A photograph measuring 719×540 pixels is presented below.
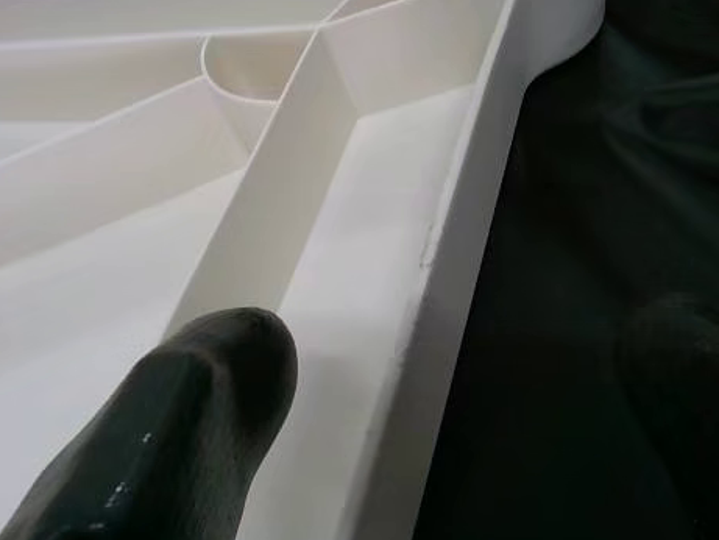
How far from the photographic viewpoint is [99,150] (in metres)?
0.200

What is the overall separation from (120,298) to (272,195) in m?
0.062

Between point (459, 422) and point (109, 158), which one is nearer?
point (459, 422)

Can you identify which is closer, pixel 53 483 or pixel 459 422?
pixel 53 483

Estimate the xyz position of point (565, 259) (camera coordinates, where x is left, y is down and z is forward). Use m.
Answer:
(-0.051, -0.002, 0.154)

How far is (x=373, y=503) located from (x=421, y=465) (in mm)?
19

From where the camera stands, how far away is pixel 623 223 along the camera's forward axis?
0.155 metres

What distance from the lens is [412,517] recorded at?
10.8cm

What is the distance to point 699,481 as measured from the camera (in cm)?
7.5

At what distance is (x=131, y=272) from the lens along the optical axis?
197mm

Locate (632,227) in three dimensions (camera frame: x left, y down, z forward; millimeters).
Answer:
(-67, -11, 153)

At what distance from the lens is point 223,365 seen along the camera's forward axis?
79 mm

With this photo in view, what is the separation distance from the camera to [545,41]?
184 mm

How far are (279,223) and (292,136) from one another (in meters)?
0.025

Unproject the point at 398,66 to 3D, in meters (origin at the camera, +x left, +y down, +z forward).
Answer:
(-0.012, -0.061, 0.192)

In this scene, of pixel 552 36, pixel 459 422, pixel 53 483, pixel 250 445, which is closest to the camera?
pixel 53 483

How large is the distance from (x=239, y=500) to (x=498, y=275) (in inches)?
3.75

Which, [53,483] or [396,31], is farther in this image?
[396,31]

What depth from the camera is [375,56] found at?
19.1cm

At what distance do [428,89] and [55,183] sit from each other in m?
0.120

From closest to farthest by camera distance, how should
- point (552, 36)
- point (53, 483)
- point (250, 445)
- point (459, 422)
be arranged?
point (53, 483)
point (250, 445)
point (459, 422)
point (552, 36)

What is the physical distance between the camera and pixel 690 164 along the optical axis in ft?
0.523
